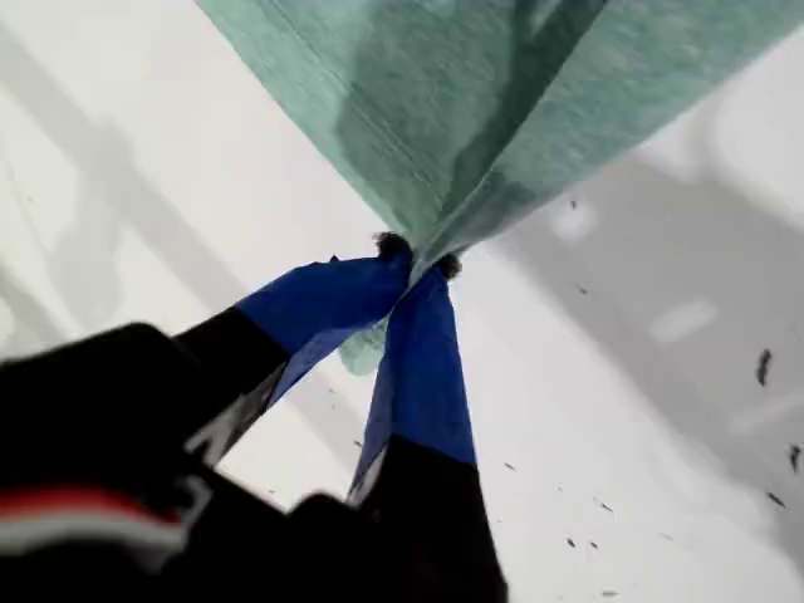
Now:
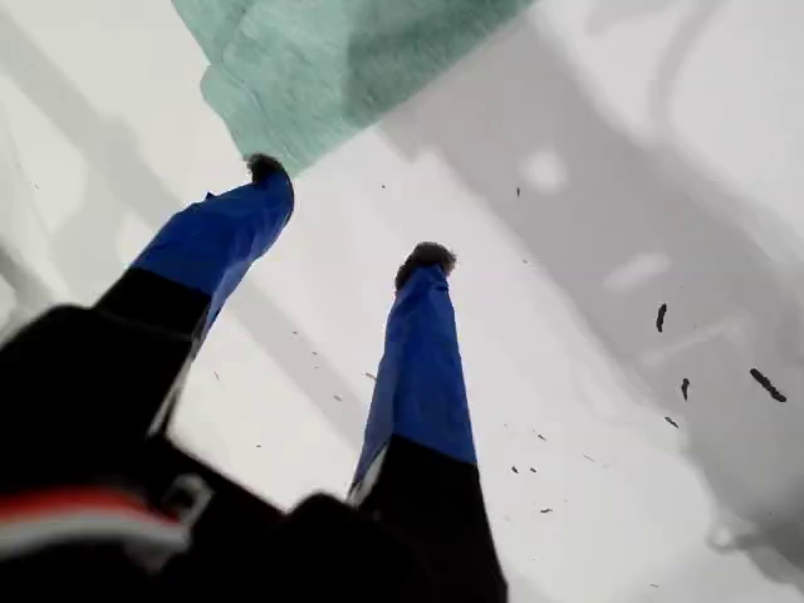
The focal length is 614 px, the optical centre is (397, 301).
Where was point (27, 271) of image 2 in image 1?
[24, 291]
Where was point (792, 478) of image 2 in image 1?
out of view
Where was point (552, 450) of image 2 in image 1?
[618, 523]
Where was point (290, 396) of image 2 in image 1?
[306, 439]
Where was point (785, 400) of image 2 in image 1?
out of view
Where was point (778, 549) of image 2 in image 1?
out of view
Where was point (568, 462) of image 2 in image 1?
[638, 539]
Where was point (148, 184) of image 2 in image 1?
[146, 197]
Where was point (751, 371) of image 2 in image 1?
out of view
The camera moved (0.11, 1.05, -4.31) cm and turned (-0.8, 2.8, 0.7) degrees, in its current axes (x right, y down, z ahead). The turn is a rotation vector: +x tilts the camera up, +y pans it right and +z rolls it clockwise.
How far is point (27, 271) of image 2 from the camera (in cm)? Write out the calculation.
Same point in image 1: (24, 291)
Lens distortion: small
With the camera's turn undone = (24, 291) rotated by (0.8, -2.8, -0.7) degrees = (-19, 287)
Disparity in x = -19 − 27 = -46 px
Pixels from centre = -19 − 397 = -416 px
Depth = (focal length × move right − pixels from centre × move ahead) / disparity = (614 × 0.11 − (-416) × (-4.31)) / (-46) = (67.54 − 1792.96) / (-46) = -1725.42 / (-46) = 37.5 cm
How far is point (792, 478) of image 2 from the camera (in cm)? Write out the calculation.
Same point in image 1: out of view, so can't triangulate
Depth ≈ 22.4 cm
